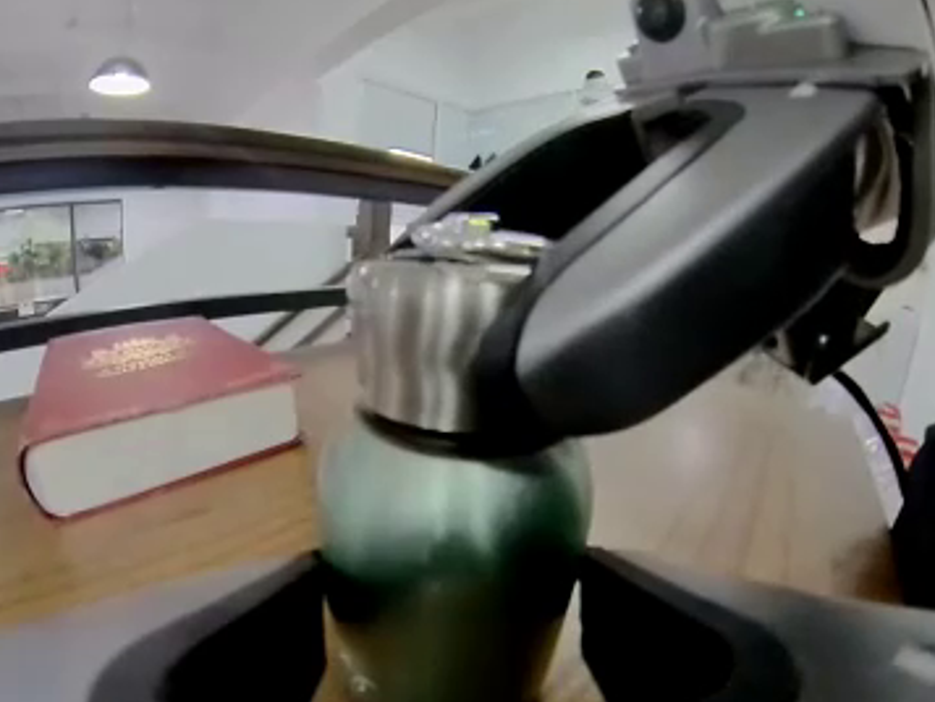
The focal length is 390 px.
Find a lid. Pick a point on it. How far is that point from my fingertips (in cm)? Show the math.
Where the fingertips would meet: pixel (469, 546), depth: about 11.0 cm
Lid: pixel (422, 310), depth: about 5.9 cm
Ahead = object depth - fingertip depth = 5.9 - 11.0 = -5.1 cm
Right of the fingertips: about -1.1 cm
Down from the fingertips: about -6.2 cm
Straight-line distance = sqrt(ahead^2 + right^2 + down^2) = sqrt((-5.1)^2 + (-1.1)^2 + (-6.2)^2) = 8.1 cm
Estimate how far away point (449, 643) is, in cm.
6.6
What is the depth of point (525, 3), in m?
2.722
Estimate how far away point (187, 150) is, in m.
0.385
